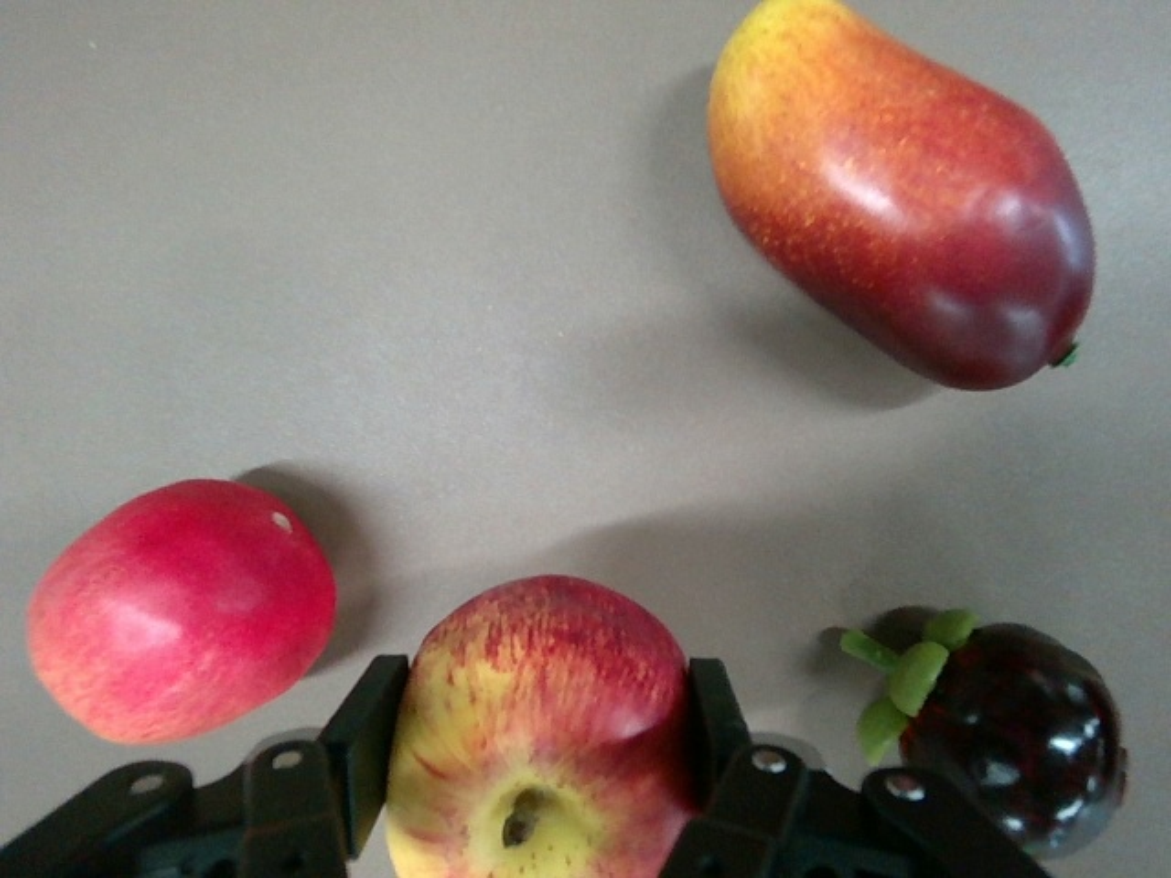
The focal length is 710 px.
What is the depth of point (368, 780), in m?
0.134
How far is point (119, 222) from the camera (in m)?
0.243
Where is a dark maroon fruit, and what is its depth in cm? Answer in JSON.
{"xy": [1016, 734], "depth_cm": 18.3}
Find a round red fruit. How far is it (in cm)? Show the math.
Pixel: (178, 608)
Edge pixels: (107, 516), (252, 709)
Apparent size = sqrt((252 - 107)^2 + (709 - 516)^2) = 241 px
True size: about 6.8 cm
Depth = focal length * true size / apparent size = 710 * 6.8 / 241 = 20.0 cm
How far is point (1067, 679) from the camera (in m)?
0.187
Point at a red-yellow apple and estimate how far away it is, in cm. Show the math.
Pixel: (538, 723)
Edge pixels: (397, 727), (687, 727)
Apparent size = 687 - 397 = 290 px
True size: about 5.7 cm
Depth = focal length * true size / apparent size = 710 * 5.7 / 290 = 14.0 cm
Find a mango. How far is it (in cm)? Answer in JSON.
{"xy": [895, 182], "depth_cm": 16.8}
